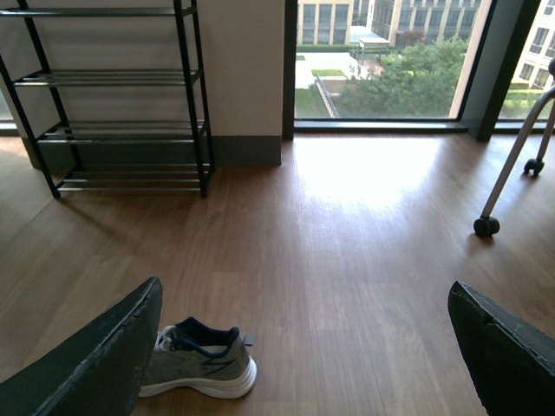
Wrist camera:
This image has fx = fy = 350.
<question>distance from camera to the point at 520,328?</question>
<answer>Depth: 3.0 in.</answer>
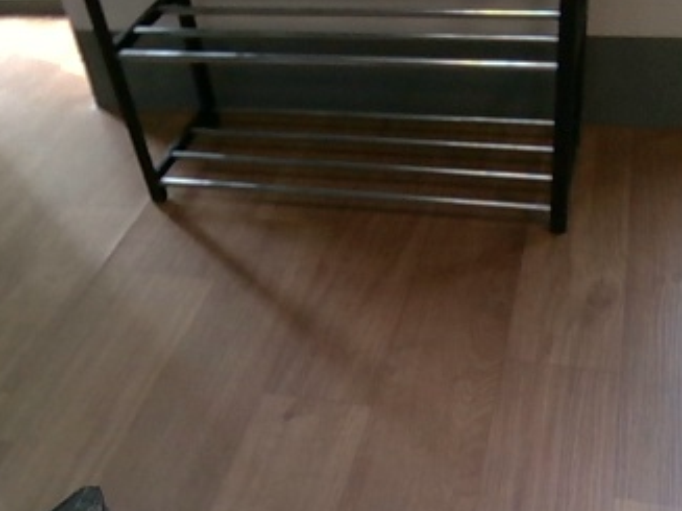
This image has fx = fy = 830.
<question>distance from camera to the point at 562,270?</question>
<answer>Depth: 35.2 in.</answer>
